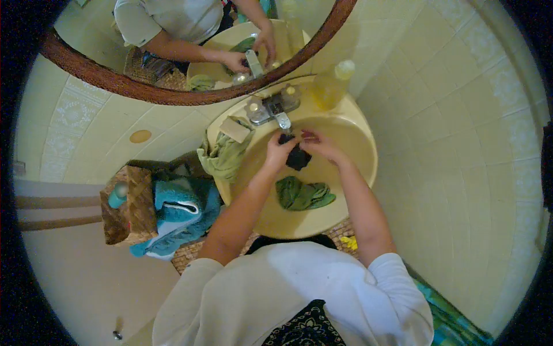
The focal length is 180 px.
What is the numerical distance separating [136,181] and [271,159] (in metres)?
0.441

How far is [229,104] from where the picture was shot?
452mm

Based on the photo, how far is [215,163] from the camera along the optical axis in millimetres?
420

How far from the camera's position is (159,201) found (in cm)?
46.6

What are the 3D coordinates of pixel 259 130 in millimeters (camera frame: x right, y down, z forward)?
(-73, -99, 486)

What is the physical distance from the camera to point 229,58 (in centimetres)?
46.3

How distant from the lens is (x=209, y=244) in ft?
1.099

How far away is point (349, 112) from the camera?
19.32 inches

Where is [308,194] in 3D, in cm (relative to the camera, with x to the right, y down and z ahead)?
(7.3, 8.8, 54.1)

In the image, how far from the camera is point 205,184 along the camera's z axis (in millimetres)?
619

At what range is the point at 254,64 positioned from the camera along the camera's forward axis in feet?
1.437

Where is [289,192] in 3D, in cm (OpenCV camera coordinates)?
(1.2, 8.3, 55.7)

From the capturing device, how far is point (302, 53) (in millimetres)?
342
